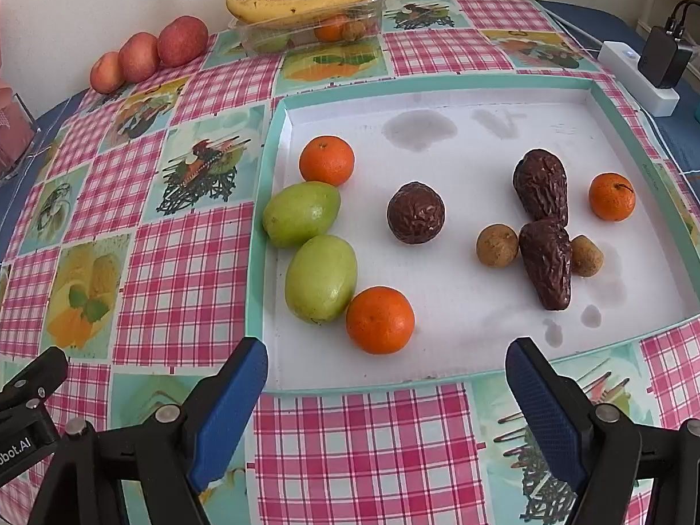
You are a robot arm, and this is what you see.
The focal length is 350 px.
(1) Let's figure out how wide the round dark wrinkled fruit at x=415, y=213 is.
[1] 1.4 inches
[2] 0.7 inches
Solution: 1
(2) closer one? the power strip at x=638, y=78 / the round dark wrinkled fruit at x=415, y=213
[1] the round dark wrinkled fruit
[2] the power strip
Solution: 1
